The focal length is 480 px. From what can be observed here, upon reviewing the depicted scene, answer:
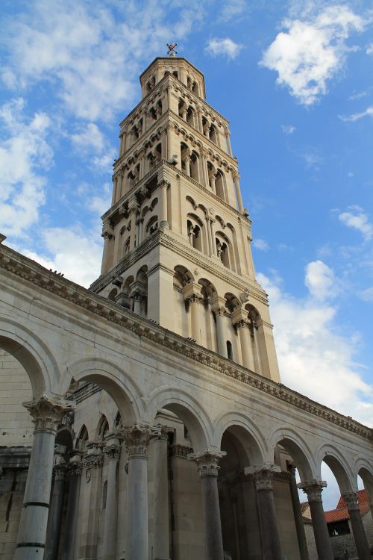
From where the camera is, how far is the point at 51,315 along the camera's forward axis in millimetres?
14688

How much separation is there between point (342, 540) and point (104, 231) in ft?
100

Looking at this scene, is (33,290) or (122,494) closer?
(33,290)

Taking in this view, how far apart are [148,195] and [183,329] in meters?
11.7

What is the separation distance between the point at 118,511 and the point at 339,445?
11561mm

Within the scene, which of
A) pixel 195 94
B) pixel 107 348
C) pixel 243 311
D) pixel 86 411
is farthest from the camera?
pixel 195 94

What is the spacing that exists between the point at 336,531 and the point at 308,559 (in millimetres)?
20031

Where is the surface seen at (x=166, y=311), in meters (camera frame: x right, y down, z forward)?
(-0.98, 1.58, 23.95)

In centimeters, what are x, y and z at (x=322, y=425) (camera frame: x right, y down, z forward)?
(666, 714, 2358)

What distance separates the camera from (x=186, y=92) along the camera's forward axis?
135ft

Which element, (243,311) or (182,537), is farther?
(243,311)

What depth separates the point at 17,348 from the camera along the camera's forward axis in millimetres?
13539

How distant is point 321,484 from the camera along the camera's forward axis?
69.5 feet

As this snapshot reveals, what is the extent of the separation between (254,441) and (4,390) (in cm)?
1110

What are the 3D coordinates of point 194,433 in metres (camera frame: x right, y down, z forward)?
(0.29, 5.58, 17.55)

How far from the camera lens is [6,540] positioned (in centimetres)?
1750

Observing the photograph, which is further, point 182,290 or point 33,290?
point 182,290

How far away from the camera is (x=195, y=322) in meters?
25.6

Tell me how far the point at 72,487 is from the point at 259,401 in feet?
30.6

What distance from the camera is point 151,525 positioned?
1661 cm

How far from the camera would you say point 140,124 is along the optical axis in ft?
136

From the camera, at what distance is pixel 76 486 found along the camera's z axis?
2167 cm

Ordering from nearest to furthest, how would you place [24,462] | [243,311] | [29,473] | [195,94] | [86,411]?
[29,473], [24,462], [86,411], [243,311], [195,94]
